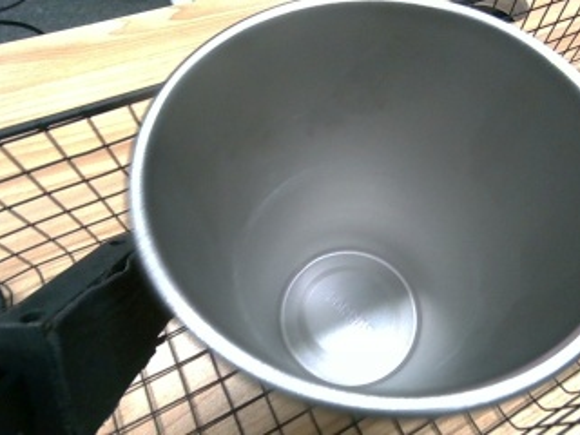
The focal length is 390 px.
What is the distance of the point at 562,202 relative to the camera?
7.5 cm

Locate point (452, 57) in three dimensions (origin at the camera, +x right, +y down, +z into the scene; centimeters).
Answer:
(3.8, -3.7, 8.8)

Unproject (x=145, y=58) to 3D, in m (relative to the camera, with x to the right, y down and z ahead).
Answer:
(-0.089, -0.098, 0.252)

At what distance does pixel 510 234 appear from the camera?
0.091m

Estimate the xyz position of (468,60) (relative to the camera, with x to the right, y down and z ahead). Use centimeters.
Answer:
(4.1, -3.6, 8.7)

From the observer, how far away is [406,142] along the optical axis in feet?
0.366

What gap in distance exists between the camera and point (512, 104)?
0.084 meters

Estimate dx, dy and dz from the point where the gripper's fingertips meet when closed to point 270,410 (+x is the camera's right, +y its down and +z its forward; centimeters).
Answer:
(-2.7, 6.5, 3.7)

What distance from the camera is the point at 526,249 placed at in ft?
0.277

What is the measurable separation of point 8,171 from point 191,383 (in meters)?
0.147

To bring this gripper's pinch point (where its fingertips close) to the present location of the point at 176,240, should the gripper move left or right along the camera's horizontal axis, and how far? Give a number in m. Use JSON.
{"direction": "left", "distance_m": 0.040}

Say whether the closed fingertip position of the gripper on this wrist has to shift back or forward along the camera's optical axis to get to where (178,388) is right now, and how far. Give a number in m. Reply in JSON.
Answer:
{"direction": "forward", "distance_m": 0.042}

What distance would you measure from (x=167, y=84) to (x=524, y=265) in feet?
0.275

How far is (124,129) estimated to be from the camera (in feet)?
0.733

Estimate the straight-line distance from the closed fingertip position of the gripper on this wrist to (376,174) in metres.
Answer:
0.025

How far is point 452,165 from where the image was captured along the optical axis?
0.106 metres

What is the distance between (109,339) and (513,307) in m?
0.080

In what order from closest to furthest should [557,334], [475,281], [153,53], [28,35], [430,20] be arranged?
[557,334] < [430,20] < [475,281] < [153,53] < [28,35]

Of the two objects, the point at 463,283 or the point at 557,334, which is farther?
the point at 463,283

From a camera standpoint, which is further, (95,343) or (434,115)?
(434,115)

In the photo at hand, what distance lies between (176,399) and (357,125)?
12.1cm

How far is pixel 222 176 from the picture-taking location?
97mm

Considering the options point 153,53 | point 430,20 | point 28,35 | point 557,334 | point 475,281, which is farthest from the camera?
point 28,35

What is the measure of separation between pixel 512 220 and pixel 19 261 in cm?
19.5

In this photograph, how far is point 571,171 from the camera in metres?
0.073

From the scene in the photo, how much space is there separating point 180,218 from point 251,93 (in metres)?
0.035

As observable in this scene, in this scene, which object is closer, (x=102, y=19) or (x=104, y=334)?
(x=104, y=334)
